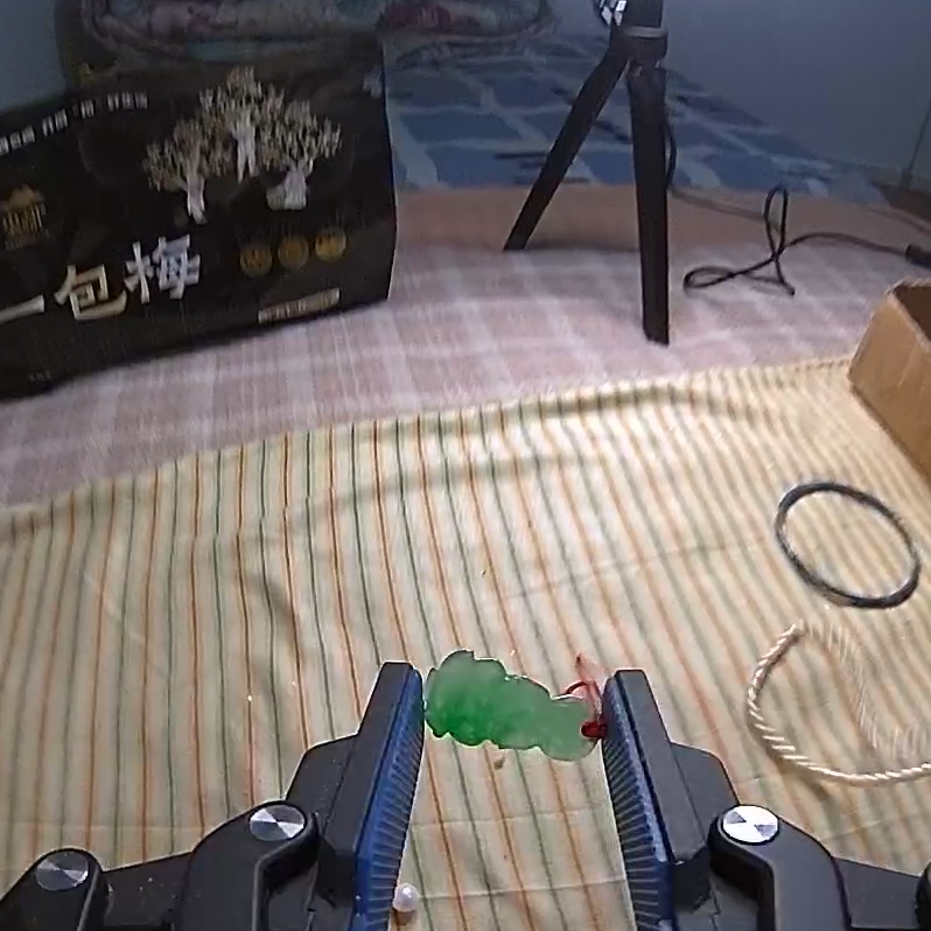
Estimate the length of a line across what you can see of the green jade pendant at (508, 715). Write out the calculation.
Actual span ≈ 1.3 cm
Opposite edges: (499, 750), (520, 675)
Apparent span = √((520 - 499)² + (750 - 675)²) = 78 px
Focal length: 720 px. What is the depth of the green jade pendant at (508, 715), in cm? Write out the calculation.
Depth = focal length · actual span / apparent span = 720 · 1.3 / 78 = 12.0 cm
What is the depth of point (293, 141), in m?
0.314
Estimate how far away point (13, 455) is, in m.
0.279
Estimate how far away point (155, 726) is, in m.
0.203
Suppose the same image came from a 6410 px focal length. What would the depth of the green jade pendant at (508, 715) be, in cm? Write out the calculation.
Depth = focal length · actual span / apparent span = 6410 · 1.3 / 78 = 106.8 cm
